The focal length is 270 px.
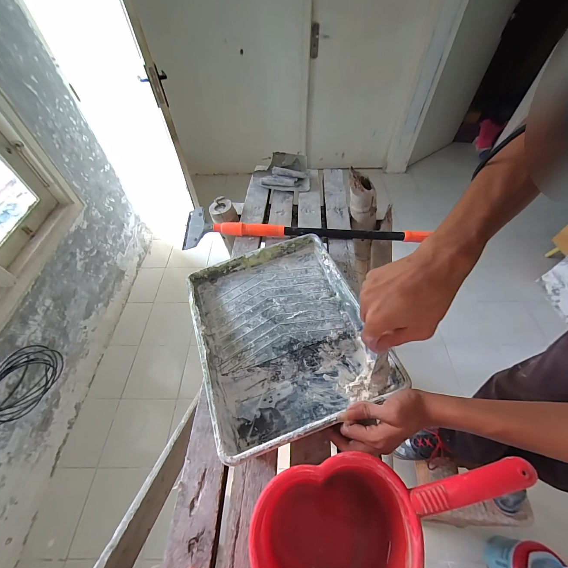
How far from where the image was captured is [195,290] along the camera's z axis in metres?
0.522

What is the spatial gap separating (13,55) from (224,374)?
5.288 feet

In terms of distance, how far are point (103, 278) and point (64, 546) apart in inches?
48.35

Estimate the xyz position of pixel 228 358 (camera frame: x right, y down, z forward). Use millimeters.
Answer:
(-95, 127, 459)

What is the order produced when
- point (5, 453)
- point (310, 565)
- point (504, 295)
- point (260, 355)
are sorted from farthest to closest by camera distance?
point (504, 295)
point (5, 453)
point (260, 355)
point (310, 565)

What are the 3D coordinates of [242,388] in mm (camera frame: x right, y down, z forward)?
(-70, 174, 446)

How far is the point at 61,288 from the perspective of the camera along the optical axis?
129.0 centimetres

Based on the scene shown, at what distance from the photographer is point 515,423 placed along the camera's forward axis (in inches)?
11.48

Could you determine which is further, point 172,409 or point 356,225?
point 172,409

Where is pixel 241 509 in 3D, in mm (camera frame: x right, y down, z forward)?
(-58, 305, 361)

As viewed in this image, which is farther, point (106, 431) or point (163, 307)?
point (163, 307)

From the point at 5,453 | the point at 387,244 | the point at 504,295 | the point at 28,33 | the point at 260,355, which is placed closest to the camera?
the point at 260,355

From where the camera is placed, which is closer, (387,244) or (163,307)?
(387,244)

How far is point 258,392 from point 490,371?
1708mm

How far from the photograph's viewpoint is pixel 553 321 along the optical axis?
62.66 inches

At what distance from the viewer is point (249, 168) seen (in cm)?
265.9

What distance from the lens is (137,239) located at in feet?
6.341

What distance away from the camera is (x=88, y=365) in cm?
145.4

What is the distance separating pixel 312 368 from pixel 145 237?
198.6cm

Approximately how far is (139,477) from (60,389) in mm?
576

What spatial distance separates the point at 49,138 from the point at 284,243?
1.423 metres

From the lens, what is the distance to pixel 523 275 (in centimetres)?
194.3

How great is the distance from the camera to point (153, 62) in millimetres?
1414
